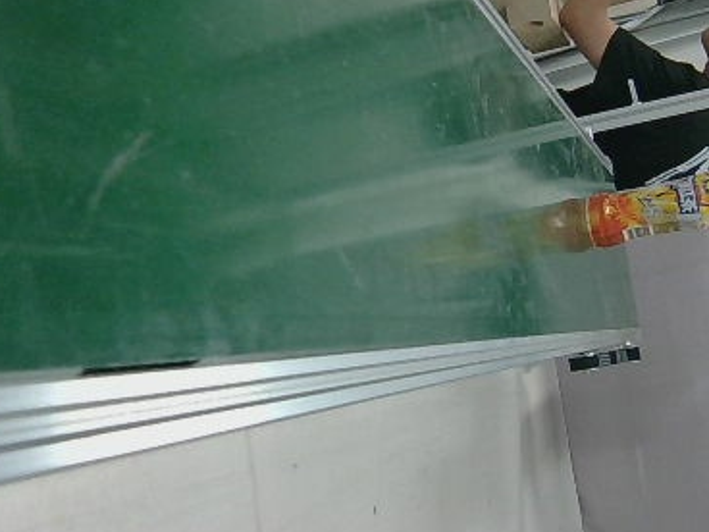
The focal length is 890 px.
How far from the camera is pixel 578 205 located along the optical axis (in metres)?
0.999

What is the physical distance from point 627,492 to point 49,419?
62.38 inches

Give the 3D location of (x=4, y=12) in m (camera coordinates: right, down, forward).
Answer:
(-0.070, -0.051, 0.185)

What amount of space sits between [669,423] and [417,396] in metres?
0.810

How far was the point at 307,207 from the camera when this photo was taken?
0.307 metres

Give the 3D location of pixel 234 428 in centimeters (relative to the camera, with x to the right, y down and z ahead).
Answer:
(-3.2, 4.4, 24.5)

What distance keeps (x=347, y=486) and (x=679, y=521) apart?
1029 millimetres

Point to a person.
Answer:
(679,72)

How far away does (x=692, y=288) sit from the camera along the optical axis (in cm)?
156.9

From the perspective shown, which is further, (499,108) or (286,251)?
(499,108)

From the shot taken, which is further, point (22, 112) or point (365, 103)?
point (365, 103)

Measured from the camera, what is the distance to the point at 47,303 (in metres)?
0.186

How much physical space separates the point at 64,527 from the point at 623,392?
1.318m

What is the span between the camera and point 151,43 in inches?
9.16

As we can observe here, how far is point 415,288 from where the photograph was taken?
1.310 ft

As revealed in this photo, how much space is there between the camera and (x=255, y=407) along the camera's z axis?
255 millimetres

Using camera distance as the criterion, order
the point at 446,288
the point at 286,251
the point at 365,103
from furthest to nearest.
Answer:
the point at 446,288
the point at 365,103
the point at 286,251

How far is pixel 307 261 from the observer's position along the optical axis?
0.984ft
